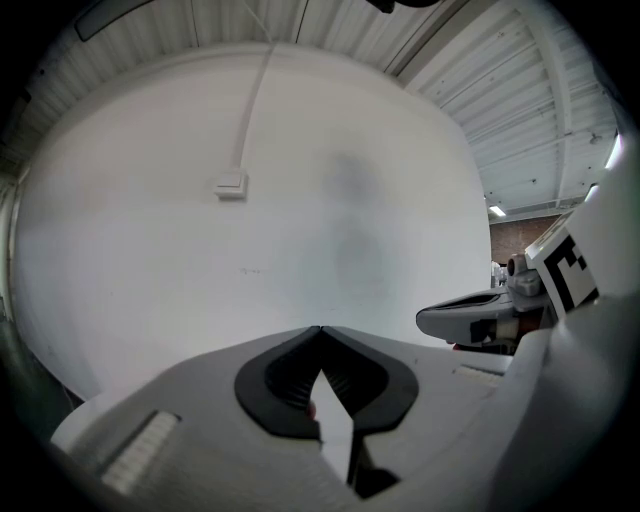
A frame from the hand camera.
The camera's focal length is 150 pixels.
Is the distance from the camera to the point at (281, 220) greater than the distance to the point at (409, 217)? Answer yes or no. no
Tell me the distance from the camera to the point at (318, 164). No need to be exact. 19 inches
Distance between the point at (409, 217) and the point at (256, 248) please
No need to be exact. 25 inches
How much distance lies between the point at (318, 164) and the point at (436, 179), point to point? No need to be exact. 28 inches
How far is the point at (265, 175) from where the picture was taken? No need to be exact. 17 inches
